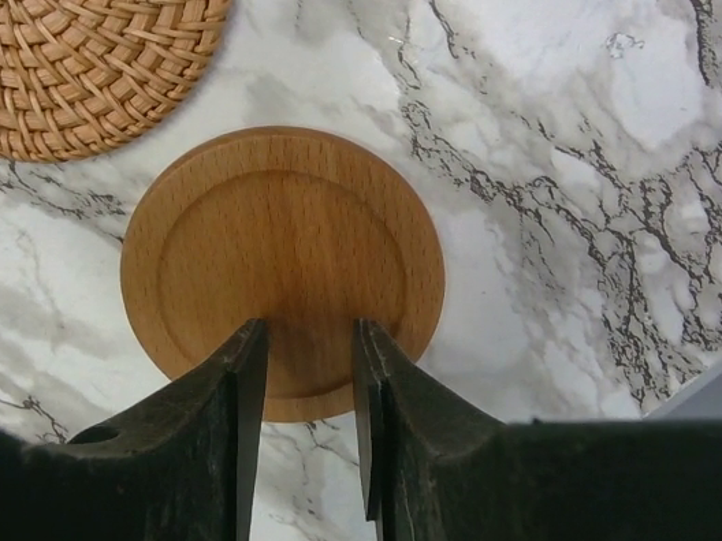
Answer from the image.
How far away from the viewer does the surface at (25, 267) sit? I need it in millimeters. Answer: 148 mm
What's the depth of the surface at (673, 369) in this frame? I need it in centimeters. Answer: 17.9 cm
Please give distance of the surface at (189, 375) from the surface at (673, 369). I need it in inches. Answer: 6.1 in
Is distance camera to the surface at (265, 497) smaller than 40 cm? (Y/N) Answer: Y
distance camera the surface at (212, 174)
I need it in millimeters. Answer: 135 mm
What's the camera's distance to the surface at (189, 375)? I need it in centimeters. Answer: 10.0 cm
